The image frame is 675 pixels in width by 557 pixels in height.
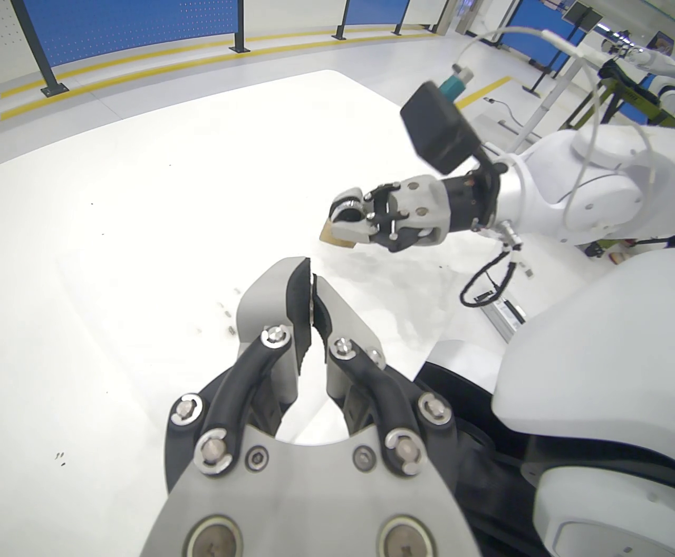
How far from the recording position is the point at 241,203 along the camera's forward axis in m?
0.357

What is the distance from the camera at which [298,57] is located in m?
2.131

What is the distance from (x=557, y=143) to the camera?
0.700 ft

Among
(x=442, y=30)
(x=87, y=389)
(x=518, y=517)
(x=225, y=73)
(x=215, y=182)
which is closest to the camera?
(x=87, y=389)

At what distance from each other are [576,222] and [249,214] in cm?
36.5

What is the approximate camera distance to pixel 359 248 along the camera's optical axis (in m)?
0.358

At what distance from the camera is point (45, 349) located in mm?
216

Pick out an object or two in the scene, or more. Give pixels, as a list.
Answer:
- brass lock [333,238]

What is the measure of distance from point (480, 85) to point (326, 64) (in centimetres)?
184.4

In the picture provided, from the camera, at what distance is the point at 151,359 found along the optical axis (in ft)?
0.766

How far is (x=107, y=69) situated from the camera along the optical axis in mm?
1470

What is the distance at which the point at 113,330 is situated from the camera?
23.9 centimetres

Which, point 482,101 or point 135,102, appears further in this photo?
point 482,101

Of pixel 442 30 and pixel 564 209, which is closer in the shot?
pixel 564 209

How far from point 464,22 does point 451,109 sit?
6032 millimetres

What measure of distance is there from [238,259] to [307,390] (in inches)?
6.77

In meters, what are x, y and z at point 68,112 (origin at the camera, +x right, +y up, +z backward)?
(-1.372, 0.927, -1.236)

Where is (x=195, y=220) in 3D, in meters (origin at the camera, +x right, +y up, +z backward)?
(-0.162, 0.080, -0.326)
